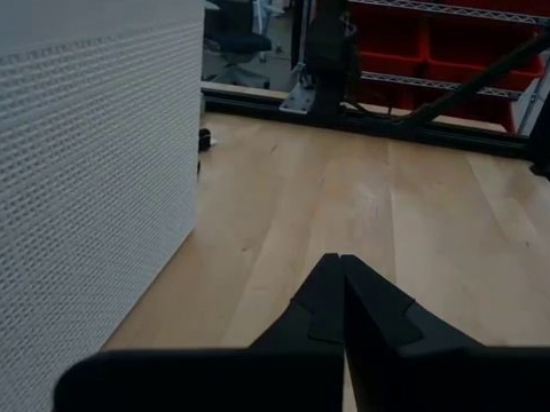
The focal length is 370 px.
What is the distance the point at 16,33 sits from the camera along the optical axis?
14.9 centimetres

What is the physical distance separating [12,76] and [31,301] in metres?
0.104

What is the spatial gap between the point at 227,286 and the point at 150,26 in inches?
8.03

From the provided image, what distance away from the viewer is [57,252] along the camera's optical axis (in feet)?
0.651

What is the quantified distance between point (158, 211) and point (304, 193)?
21.2 cm

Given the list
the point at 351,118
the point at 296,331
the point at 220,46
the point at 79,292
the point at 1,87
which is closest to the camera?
the point at 296,331

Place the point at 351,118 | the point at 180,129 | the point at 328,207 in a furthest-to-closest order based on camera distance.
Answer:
the point at 351,118 > the point at 328,207 > the point at 180,129

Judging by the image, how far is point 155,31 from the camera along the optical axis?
0.235 meters

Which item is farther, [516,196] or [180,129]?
[516,196]

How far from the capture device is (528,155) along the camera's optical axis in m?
0.574

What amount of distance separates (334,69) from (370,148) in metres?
0.141

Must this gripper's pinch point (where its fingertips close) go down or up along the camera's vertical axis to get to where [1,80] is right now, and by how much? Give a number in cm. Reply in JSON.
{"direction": "up", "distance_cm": 6.8}

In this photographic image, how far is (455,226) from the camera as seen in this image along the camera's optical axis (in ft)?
1.406

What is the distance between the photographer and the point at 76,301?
0.729 feet

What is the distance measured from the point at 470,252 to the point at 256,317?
0.814 ft

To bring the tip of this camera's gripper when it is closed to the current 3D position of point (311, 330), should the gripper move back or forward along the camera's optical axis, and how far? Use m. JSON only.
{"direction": "back", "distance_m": 0.044}

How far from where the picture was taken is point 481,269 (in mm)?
362

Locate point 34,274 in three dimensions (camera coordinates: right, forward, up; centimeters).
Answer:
(-11.4, 18.6, -3.3)

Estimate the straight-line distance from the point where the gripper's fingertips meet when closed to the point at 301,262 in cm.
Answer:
25.3

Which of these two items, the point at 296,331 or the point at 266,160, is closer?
the point at 296,331

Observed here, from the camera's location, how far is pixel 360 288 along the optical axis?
0.081 meters

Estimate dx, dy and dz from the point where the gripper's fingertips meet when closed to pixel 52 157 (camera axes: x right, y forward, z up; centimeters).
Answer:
(-12.2, 7.2, 4.3)

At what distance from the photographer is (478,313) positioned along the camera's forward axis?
0.312 meters

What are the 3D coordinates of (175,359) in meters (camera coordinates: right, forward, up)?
(-0.009, 0.036, -0.015)

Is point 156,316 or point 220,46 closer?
point 156,316

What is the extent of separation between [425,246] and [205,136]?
1.126 feet

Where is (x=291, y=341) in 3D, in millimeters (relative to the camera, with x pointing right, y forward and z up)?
(3, 60, -22)
